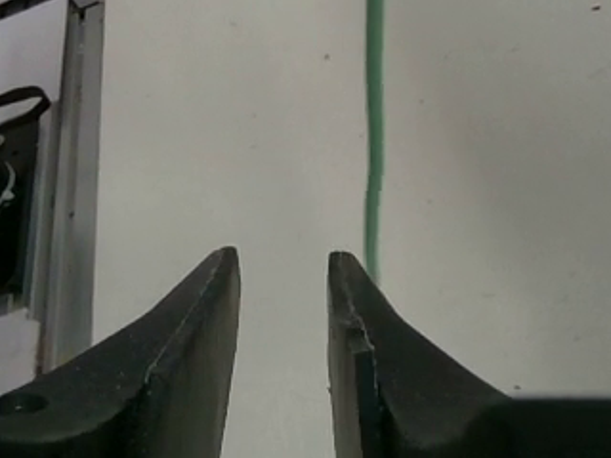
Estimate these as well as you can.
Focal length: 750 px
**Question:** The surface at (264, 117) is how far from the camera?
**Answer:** Along the camera's viewing axis, the surface at (264, 117) is 59.4 centimetres out.

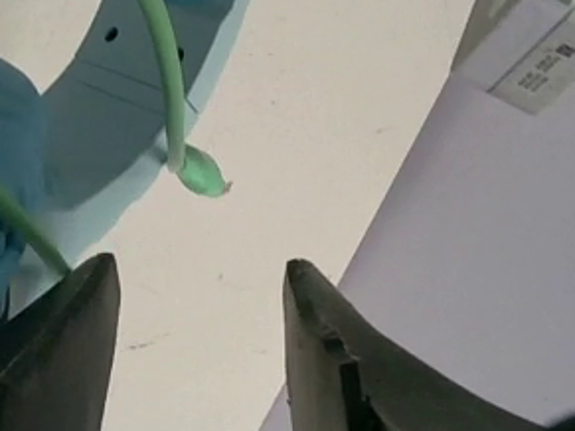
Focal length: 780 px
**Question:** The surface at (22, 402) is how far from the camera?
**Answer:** Along the camera's viewing axis, the surface at (22, 402) is 8.1 centimetres out.

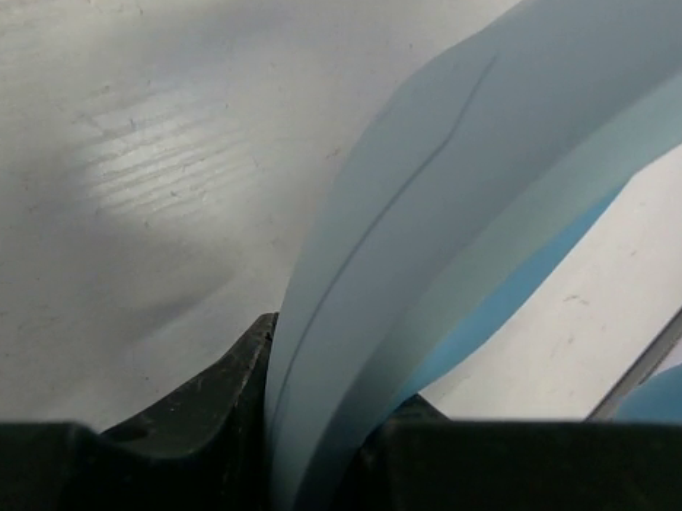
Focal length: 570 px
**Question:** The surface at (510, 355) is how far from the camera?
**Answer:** Along the camera's viewing axis, the surface at (510, 355) is 31.6 centimetres out.

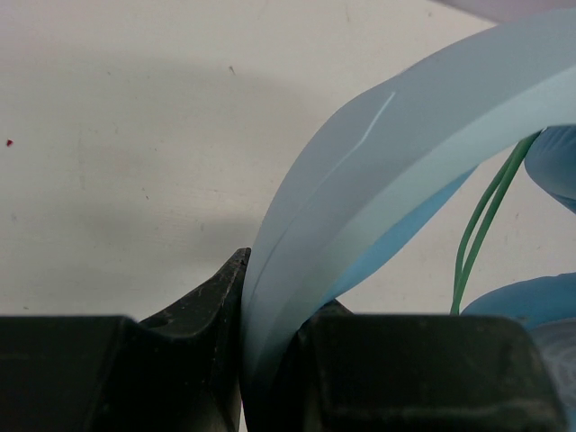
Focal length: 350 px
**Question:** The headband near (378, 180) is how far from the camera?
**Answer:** Along the camera's viewing axis, the headband near (378, 180) is 6.0 centimetres out.

